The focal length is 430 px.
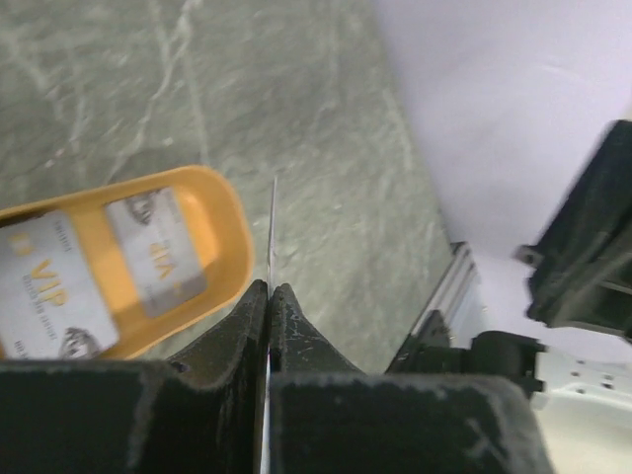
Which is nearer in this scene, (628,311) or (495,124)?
(628,311)

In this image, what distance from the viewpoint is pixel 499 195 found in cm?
72.5

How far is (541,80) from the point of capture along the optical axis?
618 mm

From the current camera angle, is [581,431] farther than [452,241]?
Yes

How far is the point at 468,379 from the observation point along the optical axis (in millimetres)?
35

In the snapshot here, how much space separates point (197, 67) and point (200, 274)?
18.0cm

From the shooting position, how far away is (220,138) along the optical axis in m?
0.375

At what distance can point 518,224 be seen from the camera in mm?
732

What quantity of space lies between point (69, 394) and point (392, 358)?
0.555m

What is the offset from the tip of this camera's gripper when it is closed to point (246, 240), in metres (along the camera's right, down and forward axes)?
(-0.039, -0.016, 0.178)

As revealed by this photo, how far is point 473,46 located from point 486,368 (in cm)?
45.7

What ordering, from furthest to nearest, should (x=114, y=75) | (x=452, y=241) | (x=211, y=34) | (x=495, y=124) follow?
(x=452, y=241) → (x=495, y=124) → (x=211, y=34) → (x=114, y=75)

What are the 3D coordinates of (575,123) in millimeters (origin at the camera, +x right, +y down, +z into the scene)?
(367, -160, 623)

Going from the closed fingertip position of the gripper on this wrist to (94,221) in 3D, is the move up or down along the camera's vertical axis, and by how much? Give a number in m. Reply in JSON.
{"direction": "up", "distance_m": 0.028}

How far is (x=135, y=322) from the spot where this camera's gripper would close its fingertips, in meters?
0.180

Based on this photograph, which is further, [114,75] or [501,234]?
[501,234]

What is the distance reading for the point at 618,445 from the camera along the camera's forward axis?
3.121 ft

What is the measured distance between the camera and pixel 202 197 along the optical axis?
0.330 metres

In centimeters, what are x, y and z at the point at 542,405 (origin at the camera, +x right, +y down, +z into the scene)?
(24.5, 18.3, 47.2)

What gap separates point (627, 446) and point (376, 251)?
827 millimetres

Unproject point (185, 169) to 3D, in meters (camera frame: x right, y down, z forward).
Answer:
(-0.091, -0.047, 0.291)

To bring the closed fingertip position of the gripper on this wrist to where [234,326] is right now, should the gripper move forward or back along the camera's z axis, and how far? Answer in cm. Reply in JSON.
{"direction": "back", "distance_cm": 5.0}

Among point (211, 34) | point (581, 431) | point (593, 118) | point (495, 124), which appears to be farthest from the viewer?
point (581, 431)

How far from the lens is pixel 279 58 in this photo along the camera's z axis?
0.453 meters

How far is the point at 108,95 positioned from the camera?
297 mm

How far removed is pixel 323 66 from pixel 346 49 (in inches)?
2.68

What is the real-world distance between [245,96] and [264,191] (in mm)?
92
